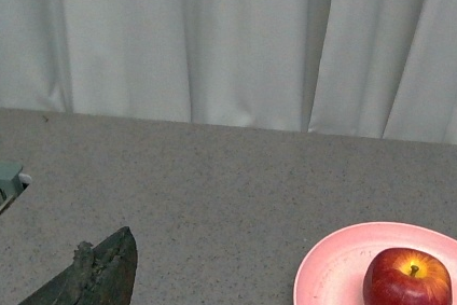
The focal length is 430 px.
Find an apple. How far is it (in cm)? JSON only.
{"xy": [407, 285], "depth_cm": 36.1}
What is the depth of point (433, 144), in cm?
71.5
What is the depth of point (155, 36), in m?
0.658
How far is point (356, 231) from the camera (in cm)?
48.5
